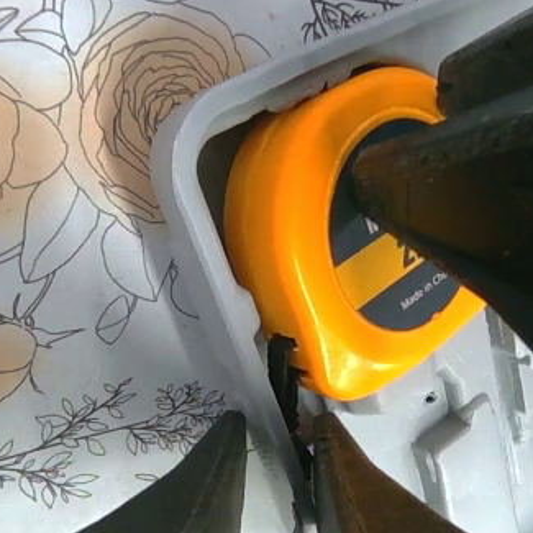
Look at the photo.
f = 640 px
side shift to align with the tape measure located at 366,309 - Right: 1.8 cm
